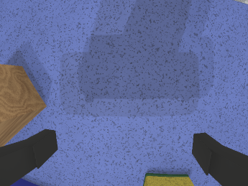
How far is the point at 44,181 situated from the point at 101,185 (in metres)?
0.085

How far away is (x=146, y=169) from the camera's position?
0.193m

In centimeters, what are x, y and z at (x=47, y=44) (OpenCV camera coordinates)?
(-9.5, -5.6, 18.5)

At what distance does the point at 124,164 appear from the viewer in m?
0.194

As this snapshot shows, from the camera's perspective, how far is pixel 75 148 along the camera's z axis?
19.6cm

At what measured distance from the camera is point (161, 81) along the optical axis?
18.1 cm

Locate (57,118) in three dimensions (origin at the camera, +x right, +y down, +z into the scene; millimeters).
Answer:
(-81, 33, 193)

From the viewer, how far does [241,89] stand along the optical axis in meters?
0.176

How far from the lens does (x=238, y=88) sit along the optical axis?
17.6cm

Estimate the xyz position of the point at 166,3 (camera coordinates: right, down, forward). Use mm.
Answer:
(48, -103, 171)

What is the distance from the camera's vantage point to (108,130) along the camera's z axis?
19.1cm

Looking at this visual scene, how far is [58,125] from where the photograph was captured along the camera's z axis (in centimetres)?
19.4

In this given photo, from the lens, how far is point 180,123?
0.185 metres
